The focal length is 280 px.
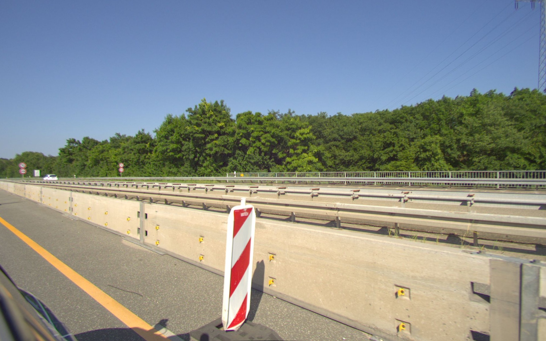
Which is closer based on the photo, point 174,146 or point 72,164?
point 174,146

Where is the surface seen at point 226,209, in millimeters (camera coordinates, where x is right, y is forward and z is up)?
(-1543, 10267, -1387)

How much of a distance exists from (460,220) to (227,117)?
117 ft

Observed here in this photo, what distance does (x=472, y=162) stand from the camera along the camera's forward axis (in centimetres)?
3202

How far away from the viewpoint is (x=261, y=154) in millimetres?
32739

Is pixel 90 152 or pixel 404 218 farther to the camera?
pixel 90 152

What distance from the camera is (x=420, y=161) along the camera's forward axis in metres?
33.9

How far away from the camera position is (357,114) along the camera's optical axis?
48.8 m

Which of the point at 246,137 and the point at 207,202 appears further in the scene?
the point at 246,137

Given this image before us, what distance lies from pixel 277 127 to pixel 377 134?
49.6 feet

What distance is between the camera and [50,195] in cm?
1225

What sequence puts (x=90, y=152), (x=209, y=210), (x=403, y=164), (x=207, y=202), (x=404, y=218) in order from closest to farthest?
(x=404, y=218)
(x=207, y=202)
(x=209, y=210)
(x=403, y=164)
(x=90, y=152)

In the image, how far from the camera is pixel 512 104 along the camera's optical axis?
30.7 metres

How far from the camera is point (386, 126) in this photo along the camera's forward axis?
41.2 m

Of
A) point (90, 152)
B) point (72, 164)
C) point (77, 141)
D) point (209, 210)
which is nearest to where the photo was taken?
point (209, 210)

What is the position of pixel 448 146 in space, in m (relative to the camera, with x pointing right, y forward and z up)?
(20.28, 32.03, 2.57)

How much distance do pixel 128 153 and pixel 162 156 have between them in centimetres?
1149

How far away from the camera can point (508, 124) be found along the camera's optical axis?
29.1 m

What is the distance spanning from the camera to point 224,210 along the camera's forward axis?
9931 mm

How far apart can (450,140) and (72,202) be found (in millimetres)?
34886

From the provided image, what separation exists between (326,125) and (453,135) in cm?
2156

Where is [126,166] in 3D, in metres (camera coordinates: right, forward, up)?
(-26.98, 53.71, 0.48)

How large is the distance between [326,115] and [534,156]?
32058 mm
